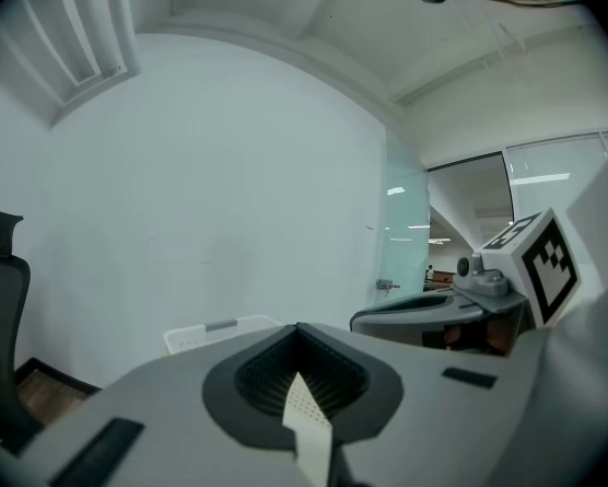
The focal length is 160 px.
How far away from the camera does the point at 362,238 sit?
47.20 inches

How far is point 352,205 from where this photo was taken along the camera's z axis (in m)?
1.148

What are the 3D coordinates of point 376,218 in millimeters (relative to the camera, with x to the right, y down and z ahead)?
(590, -203, 1276)

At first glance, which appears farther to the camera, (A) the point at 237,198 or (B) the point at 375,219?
(B) the point at 375,219

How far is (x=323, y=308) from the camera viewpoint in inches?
41.18

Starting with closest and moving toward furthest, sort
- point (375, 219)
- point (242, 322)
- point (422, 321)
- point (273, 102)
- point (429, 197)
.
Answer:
point (422, 321)
point (242, 322)
point (273, 102)
point (375, 219)
point (429, 197)

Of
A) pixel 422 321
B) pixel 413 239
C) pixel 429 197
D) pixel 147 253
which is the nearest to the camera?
pixel 422 321

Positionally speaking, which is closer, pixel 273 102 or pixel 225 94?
pixel 225 94

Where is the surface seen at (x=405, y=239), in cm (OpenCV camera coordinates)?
(92.3, -3.8, 138.4)

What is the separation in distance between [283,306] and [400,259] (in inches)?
42.86

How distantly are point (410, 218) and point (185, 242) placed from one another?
1.768 m

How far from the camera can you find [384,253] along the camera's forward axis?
1.243 m

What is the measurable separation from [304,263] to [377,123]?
4.981 ft

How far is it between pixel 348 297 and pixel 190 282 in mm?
997

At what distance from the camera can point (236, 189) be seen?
77.7 cm

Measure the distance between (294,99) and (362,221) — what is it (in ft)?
3.285

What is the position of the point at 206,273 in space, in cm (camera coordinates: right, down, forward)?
(-47.0, 14.4, 71.7)

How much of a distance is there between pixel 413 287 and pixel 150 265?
2.044m

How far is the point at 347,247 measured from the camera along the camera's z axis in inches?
44.36

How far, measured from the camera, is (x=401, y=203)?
4.489 feet

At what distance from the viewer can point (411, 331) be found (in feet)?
0.337

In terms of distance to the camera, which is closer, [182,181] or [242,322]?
[242,322]

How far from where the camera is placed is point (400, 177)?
1.367 m
